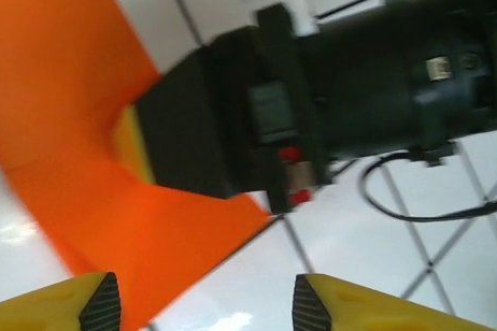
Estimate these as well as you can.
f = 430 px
range to the orange sheet at (12, 12) from gripper tips: 0.17 m
